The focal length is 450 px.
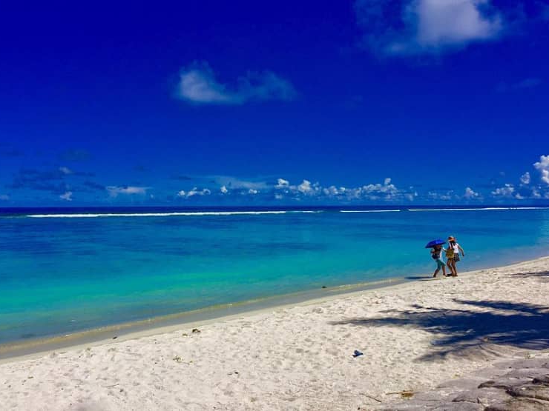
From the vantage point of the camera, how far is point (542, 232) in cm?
4376

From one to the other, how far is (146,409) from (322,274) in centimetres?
1393

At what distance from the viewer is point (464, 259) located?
24.3m

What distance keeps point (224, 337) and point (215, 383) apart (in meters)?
2.63

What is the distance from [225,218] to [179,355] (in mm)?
71539

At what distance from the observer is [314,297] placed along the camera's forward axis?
14579mm

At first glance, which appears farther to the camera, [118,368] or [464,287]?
[464,287]

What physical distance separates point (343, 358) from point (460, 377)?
6.39 ft

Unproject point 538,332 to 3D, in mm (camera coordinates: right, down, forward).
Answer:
(5012, 2410, 8753)

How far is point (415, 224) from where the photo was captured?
60.8 meters

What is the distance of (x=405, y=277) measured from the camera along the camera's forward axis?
61.6ft

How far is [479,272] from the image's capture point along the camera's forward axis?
18.2m

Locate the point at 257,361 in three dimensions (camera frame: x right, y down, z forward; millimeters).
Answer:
(-301, 2688, 7779)

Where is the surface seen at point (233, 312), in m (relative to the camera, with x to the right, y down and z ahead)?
(-1.16, 3.00, 12.68)

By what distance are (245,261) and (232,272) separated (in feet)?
12.0

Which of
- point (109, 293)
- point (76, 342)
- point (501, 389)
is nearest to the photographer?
point (501, 389)

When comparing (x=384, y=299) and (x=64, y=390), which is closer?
(x=64, y=390)

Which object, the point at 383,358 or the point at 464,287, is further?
the point at 464,287

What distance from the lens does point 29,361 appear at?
26.9ft

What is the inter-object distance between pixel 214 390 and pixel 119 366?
2.08 meters

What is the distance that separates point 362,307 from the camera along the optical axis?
458 inches

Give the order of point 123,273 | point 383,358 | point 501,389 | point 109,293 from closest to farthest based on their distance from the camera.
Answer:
point 501,389 < point 383,358 < point 109,293 < point 123,273

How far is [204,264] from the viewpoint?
71.6 ft
